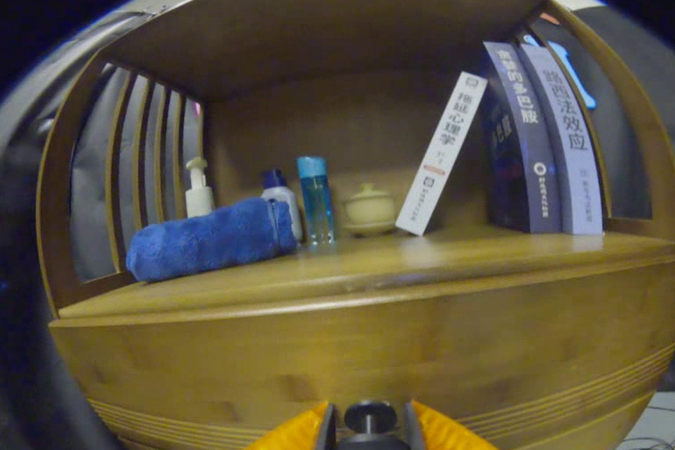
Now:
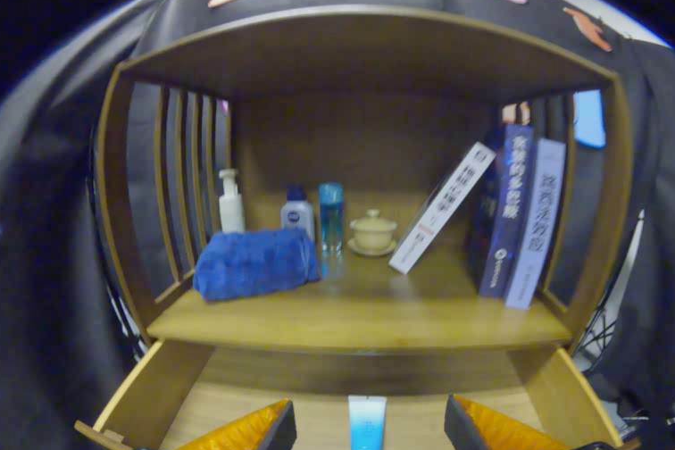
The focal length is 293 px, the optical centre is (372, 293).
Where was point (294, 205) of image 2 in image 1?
[272, 192]
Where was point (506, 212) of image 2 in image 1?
[525, 118]
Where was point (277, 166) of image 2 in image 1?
[253, 160]
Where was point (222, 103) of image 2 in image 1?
[194, 103]
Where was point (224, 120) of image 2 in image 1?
[195, 120]
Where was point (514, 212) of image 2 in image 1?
[534, 117]
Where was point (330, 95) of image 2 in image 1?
[302, 84]
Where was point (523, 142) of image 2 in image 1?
[508, 54]
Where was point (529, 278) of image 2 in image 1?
[589, 186]
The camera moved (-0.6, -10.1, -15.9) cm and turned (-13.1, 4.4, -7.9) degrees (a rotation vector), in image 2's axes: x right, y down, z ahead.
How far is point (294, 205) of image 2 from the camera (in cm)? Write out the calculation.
Match in image 1: (272, 192)
Lens distortion: too large to triangulate
Depth by eye ≈ 50.0 cm
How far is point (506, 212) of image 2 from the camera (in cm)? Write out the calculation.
Match in image 1: (525, 118)
Lens distortion: too large to triangulate
Depth by eye ≈ 33.2 cm
